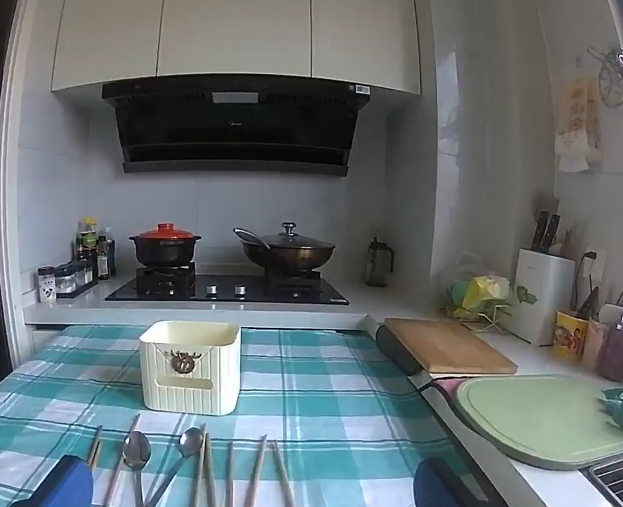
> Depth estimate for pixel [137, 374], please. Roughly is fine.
0.72 m.
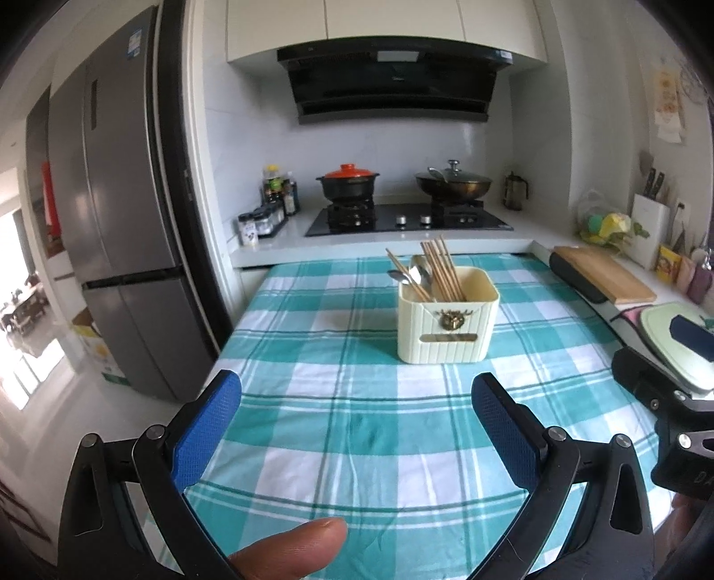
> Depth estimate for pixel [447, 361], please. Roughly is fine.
0.45 m.
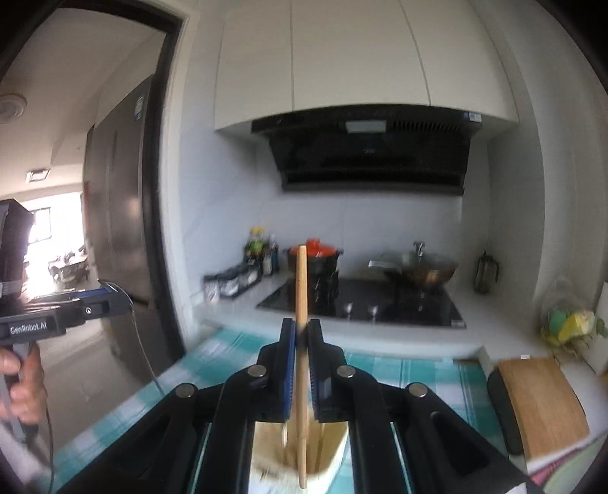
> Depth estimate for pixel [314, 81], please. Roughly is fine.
0.68 m.
